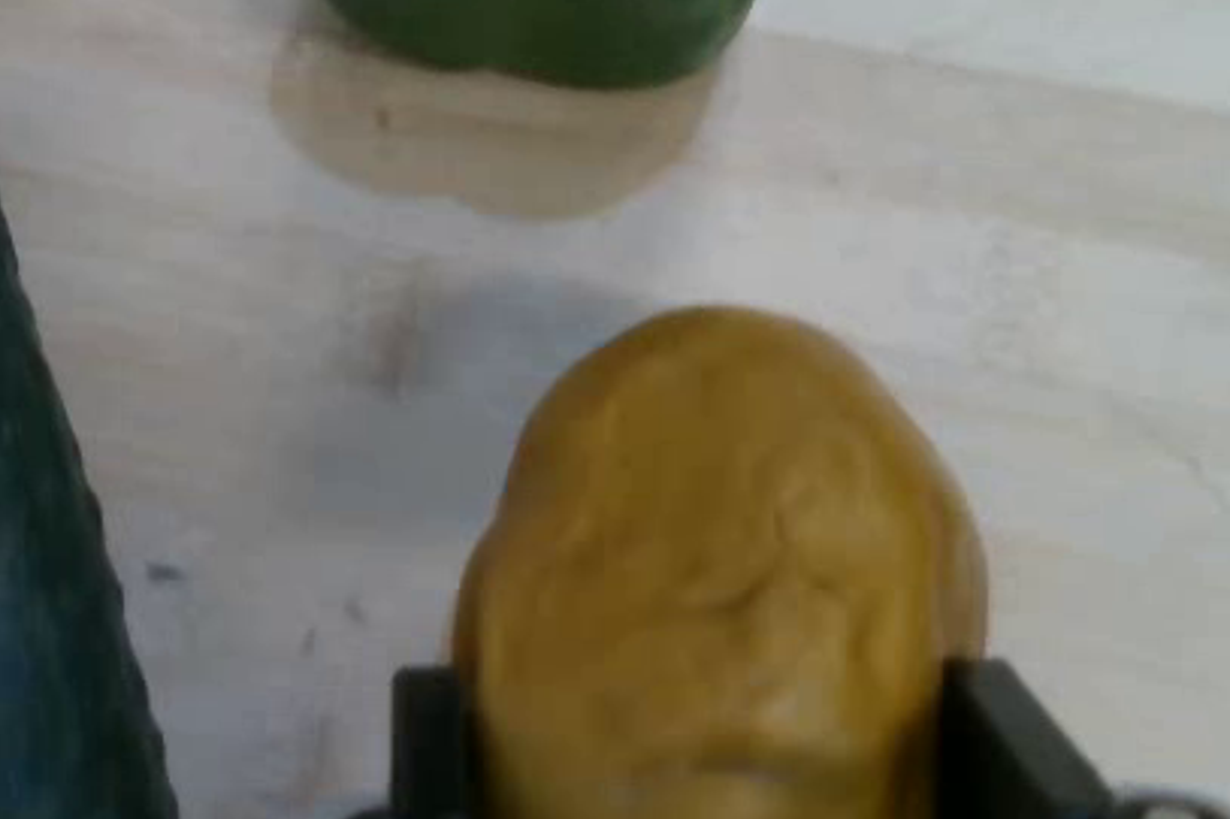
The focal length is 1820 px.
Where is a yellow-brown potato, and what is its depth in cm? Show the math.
Position in the image: (720, 596)
Edges: (457, 631), (930, 711)
Size in the image = √((930 − 457)² + (711 − 631)²) = 480 px
True size ≈ 4.4 cm
Distance = focal length × true size ÷ size in the image = 1820 × 4.4 ÷ 480 = 16.7 cm
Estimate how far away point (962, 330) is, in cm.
26.8
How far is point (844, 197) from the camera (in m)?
0.276
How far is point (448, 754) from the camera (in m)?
0.160
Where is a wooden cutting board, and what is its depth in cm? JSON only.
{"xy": [1010, 134], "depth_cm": 27.7}
